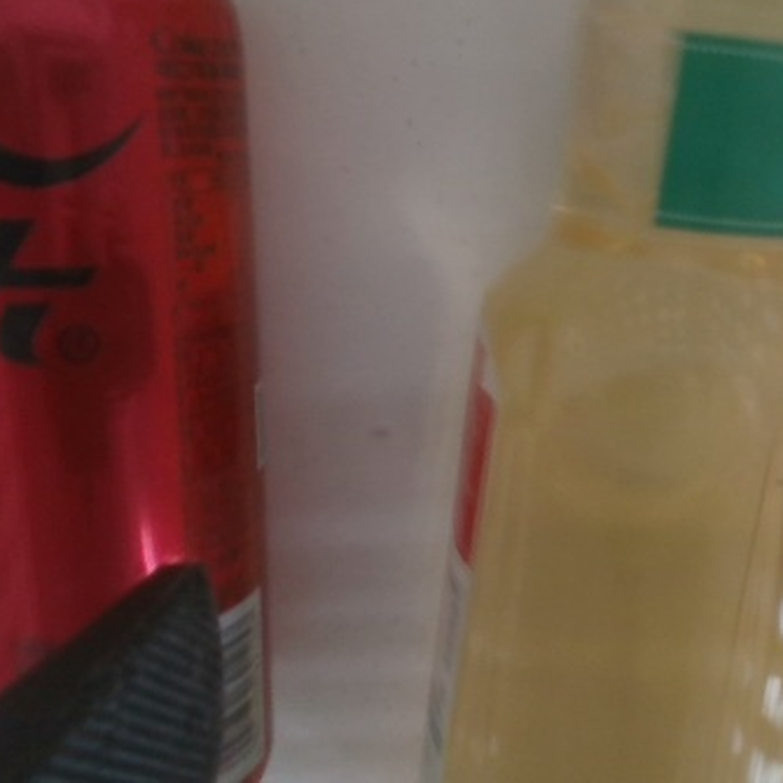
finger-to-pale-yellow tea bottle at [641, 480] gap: 3.8 centimetres
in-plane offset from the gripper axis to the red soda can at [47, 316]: left by 6.8 centimetres and up by 2.6 centimetres
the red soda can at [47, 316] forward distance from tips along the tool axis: 3.8 centimetres
